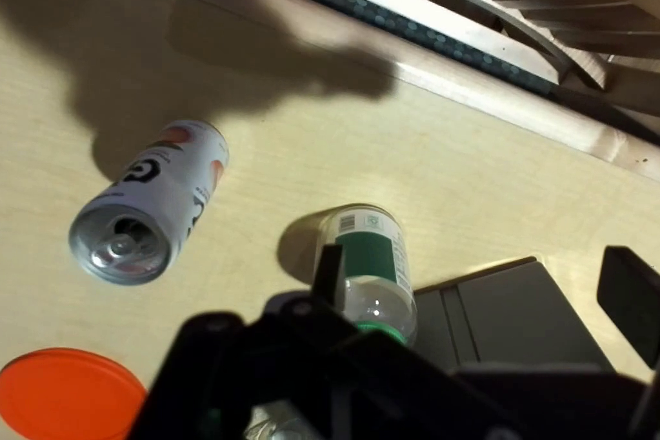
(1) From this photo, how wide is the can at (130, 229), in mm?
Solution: 52 mm
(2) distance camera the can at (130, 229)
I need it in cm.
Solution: 26.7 cm
